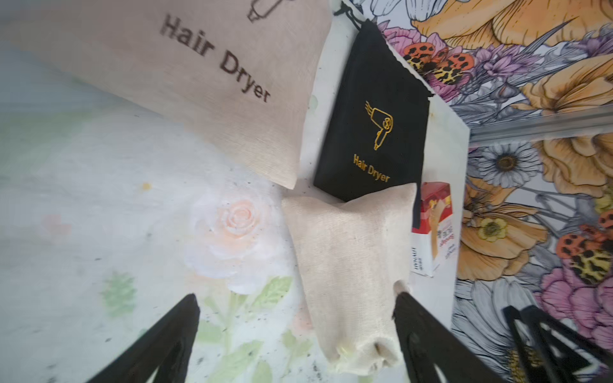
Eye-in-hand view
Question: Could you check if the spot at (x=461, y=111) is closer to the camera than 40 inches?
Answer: yep

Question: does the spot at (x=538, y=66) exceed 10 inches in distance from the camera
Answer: yep

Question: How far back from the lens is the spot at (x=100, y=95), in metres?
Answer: 0.167 metres from the camera.

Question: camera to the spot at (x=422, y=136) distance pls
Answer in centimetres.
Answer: Maybe 39.0 centimetres.

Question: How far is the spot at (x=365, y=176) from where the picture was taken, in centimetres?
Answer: 33.8 centimetres from the camera.

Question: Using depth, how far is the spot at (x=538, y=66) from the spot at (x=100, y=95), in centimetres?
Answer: About 65.1 centimetres apart.

